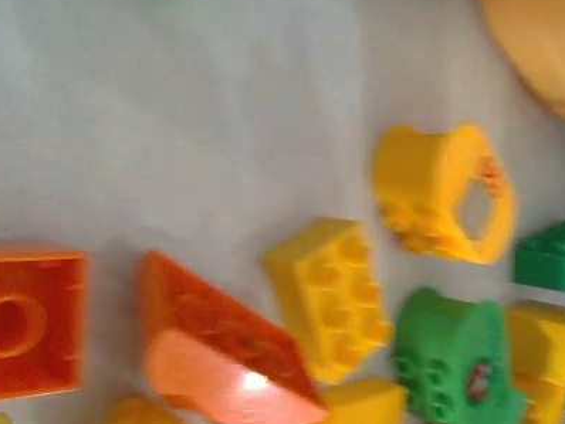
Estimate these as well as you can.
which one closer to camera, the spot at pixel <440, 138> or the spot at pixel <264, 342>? The spot at pixel <264, 342>
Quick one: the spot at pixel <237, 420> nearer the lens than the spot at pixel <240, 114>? Yes
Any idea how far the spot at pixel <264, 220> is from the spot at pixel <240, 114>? Roughly 36 mm
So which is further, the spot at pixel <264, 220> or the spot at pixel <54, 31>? The spot at pixel <264, 220>
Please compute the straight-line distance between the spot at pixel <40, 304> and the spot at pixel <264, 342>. Roughly 69 mm
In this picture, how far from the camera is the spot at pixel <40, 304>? Roughly 122 mm
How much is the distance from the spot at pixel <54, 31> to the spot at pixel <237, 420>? Roughly 111 mm
